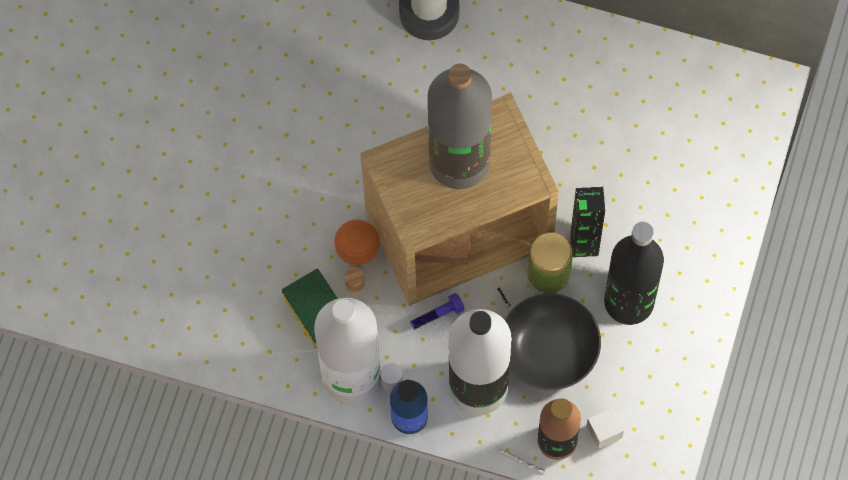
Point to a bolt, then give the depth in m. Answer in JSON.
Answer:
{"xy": [440, 311], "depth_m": 3.920}

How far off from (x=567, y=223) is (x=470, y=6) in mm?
392

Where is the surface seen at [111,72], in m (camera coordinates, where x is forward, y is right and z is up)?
(4.084, -0.486, 0.261)

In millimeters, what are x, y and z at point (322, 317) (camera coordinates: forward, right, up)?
(3675, -142, -109)

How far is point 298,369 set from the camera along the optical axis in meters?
3.915

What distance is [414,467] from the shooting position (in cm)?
449.9

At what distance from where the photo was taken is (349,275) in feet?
12.892

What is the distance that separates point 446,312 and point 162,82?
58.5cm

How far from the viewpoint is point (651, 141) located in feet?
13.237

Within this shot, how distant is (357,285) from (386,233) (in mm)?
110

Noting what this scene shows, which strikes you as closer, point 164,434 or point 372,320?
point 372,320

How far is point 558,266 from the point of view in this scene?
151.92 inches

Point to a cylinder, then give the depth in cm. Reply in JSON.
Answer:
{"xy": [390, 376], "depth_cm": 386.7}

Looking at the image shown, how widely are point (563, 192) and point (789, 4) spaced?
0.444 meters

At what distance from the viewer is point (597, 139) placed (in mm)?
4037

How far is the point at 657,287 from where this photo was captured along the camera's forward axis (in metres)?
3.832

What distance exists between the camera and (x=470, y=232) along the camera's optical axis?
3942 mm

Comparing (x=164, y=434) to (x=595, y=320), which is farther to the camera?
(x=164, y=434)

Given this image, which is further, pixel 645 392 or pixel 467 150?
pixel 645 392
